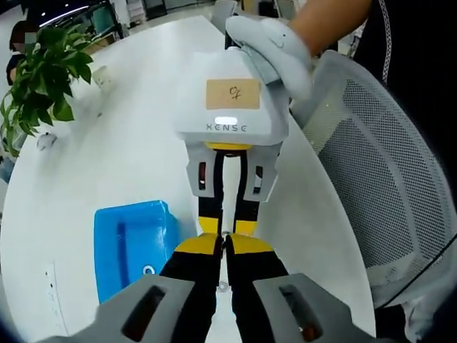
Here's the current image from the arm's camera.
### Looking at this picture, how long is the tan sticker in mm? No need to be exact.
I make the tan sticker about 25 millimetres.

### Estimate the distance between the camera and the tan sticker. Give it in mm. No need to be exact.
Somewhere near 80 millimetres.

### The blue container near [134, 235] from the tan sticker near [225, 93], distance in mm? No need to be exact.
252 millimetres or so.

